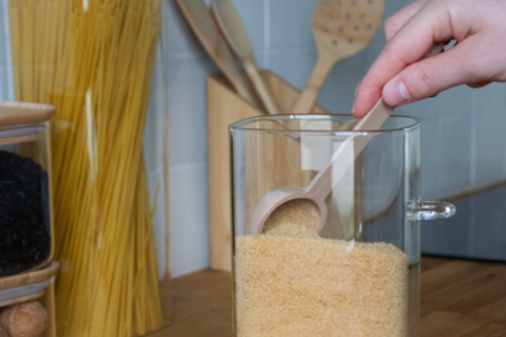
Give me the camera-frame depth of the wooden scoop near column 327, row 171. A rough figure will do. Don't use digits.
sixty-seven centimetres
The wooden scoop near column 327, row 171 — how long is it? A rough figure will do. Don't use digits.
fourteen centimetres
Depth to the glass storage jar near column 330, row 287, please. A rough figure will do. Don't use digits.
sixty-six centimetres
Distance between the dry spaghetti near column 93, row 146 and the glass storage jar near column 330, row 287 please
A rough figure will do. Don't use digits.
thirty-two centimetres
